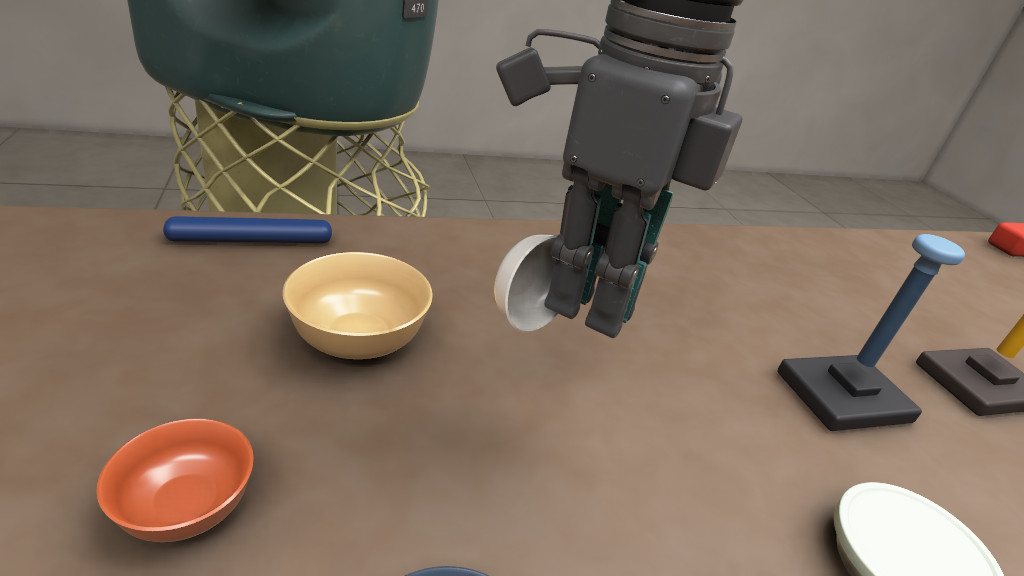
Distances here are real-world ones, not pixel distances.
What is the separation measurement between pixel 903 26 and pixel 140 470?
3873mm

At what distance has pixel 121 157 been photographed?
2.293 meters

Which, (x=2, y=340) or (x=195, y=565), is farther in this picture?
(x=2, y=340)

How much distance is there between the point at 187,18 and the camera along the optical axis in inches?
35.21

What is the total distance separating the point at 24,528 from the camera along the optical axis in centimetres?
33.7

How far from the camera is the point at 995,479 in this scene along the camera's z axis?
0.503m

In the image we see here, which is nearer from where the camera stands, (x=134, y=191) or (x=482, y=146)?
(x=134, y=191)

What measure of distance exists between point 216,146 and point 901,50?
3.532 m

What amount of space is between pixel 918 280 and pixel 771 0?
9.469 ft

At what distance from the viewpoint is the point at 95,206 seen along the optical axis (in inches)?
77.88

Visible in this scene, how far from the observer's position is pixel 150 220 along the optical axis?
24.37 inches

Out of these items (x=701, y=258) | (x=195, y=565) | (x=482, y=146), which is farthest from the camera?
(x=482, y=146)

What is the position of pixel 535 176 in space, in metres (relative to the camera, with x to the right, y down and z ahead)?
(0.112, -0.529, 2.818)

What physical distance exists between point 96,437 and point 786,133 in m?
3.572

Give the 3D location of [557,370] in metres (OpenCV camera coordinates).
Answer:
(0.040, 0.073, 0.527)

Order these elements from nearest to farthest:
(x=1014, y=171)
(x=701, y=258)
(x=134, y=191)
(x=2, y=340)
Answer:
(x=2, y=340) < (x=701, y=258) < (x=134, y=191) < (x=1014, y=171)

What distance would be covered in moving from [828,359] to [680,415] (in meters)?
0.186

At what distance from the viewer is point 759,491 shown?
1.474 feet

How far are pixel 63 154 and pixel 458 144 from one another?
1.576 metres

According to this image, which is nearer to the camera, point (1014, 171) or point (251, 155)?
point (251, 155)

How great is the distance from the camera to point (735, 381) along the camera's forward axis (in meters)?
0.556

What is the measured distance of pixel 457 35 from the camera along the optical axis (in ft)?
8.461

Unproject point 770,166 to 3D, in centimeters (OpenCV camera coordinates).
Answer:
(149.1, -70.1, 342.3)
